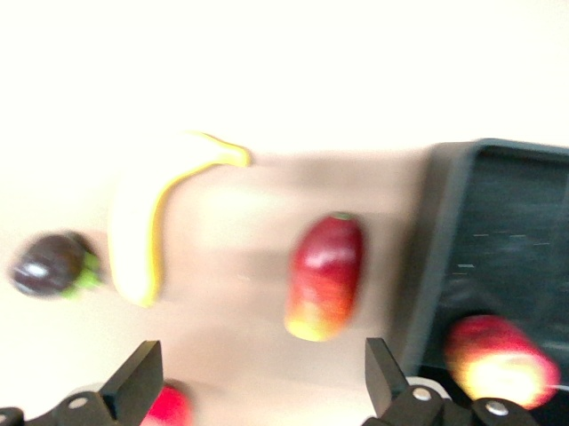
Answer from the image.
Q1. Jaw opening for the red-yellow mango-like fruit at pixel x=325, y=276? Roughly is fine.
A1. ~6 cm

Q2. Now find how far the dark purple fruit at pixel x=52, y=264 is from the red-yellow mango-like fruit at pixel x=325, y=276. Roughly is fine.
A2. ~25 cm

